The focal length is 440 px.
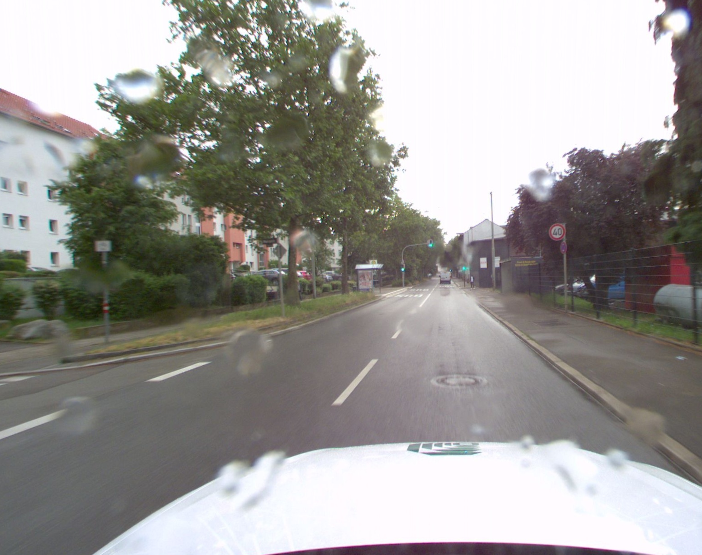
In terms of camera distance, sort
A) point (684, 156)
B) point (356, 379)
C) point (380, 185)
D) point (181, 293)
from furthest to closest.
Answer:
point (380, 185)
point (181, 293)
point (684, 156)
point (356, 379)

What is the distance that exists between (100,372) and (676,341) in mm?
10709

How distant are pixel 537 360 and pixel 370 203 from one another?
68.9 ft

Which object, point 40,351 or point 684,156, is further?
point 40,351

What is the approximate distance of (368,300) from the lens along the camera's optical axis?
1097 inches

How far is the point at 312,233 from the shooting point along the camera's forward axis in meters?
25.0

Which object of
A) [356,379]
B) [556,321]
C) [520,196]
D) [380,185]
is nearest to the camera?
[356,379]

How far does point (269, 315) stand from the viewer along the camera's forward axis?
16.1 meters

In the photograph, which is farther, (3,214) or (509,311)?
(3,214)

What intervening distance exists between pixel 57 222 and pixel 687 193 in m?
46.6

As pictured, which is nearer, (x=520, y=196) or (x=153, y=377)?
(x=153, y=377)

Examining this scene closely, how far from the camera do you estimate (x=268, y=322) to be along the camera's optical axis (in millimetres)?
14292

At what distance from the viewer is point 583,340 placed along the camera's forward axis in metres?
8.49

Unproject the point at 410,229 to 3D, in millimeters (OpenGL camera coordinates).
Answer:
(9174, 6920, -63835)

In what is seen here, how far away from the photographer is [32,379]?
9260mm

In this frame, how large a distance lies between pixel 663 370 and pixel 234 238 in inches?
2734

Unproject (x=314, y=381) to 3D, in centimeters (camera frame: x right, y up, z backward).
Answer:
(-48, -156, -693)

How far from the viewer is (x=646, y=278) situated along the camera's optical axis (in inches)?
633

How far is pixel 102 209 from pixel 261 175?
11055mm

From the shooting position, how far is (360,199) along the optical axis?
25.8 m

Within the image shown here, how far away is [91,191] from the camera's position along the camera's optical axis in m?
23.5

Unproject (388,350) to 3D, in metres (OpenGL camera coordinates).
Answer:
(0.87, -1.55, -9.55)

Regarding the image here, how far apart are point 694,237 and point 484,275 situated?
45205mm
